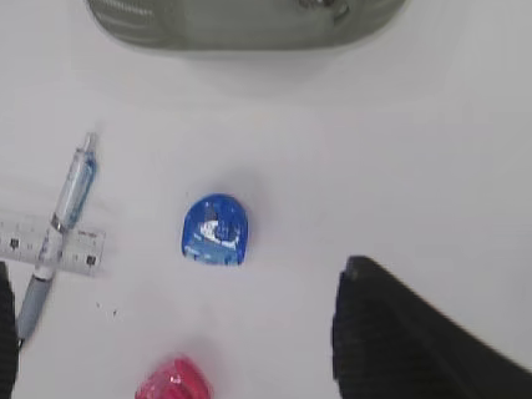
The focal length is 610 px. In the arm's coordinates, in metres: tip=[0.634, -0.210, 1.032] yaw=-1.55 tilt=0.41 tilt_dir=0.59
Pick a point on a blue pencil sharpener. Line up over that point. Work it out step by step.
Blue pencil sharpener: at (217, 227)
Going straight down, the gripper lands at: (258, 157)
Offset right in the picture: about -0.022 m
Offset up in the picture: about -0.038 m
Picture right, in the arm's axes = (cos(yaw), sin(yaw)) = (cos(-1.55), sin(-1.55)) = (0.021, -1.000)
Picture up, in the arm's axes = (-sin(yaw), cos(yaw)) = (1.000, 0.021)
Move = offset right * picture right + offset up * picture up = -0.022 * (0.021, -1.000) + (-0.038) * (1.000, 0.021) = (-0.038, 0.021) m
New position = tip + move = (0.634, -0.210) + (-0.038, 0.021) = (0.596, -0.189) m
Length of the move = sqrt((-0.038)^2 + 0.021^2) = 0.043 m
Lined up before the move (within 0.02 m)? 0.043 >= 0.02, so no
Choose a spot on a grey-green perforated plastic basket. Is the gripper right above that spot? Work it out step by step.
Grey-green perforated plastic basket: at (158, 3)
Going straight down, the gripper lands at: (258, 157)
Offset right in the picture: about -0.060 m
Offset up in the picture: about 0.091 m
Picture right, in the arm's axes = (cos(yaw), sin(yaw)) = (cos(-1.55), sin(-1.55)) = (0.021, -1.000)
Picture up, in the arm's axes = (-sin(yaw), cos(yaw)) = (1.000, 0.021)
Move = offset right * picture right + offset up * picture up = -0.060 * (0.021, -1.000) + 0.091 * (1.000, 0.021) = (0.090, 0.062) m
New position = tip + move = (0.634, -0.210) + (0.090, 0.062) = (0.724, -0.148) m
Length of the move = sqrt(0.090^2 + 0.062^2) = 0.109 m
Lined up (within 0.02 m)? 0.109 >= 0.02, so no
